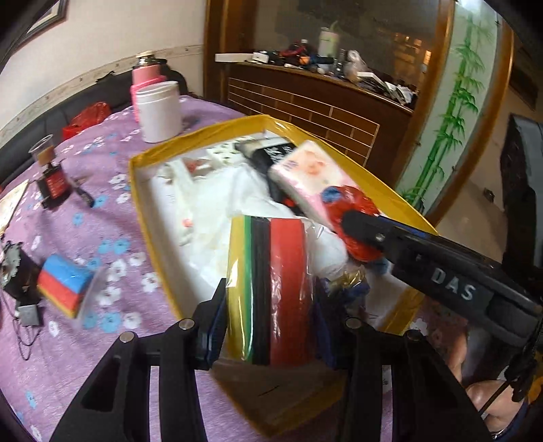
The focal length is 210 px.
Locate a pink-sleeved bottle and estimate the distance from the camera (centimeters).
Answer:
(146,75), 32.0 centimeters

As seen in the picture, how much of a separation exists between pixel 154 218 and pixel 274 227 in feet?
0.54

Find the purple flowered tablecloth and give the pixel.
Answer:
[102,340]

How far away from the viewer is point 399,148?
66.5 centimetres

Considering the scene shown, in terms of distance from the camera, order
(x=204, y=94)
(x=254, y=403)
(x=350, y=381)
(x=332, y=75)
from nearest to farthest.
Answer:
(x=350, y=381) → (x=254, y=403) → (x=332, y=75) → (x=204, y=94)

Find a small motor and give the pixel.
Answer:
(14, 272)

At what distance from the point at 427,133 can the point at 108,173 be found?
1048mm

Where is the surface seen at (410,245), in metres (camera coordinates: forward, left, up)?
(0.088, -0.070, -0.009)

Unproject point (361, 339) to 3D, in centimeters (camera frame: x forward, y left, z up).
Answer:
(6.4, -3.3, -4.1)

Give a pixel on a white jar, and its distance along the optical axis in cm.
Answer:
(160, 112), 29.1 cm

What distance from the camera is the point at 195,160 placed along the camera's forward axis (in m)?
0.23

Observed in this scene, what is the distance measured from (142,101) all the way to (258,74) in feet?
2.82

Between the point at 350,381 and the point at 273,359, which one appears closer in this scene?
the point at 350,381

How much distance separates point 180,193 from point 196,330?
167 millimetres

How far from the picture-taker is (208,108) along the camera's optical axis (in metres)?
0.41

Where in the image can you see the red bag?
[353,207]

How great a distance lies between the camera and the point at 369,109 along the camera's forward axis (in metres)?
0.65

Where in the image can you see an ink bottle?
[51, 177]

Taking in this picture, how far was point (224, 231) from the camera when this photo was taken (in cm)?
14.9

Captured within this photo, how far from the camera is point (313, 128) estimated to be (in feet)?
2.80

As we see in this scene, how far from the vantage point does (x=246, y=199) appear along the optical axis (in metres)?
0.16

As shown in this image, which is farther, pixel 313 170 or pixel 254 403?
pixel 313 170

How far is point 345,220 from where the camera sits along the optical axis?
13.6cm
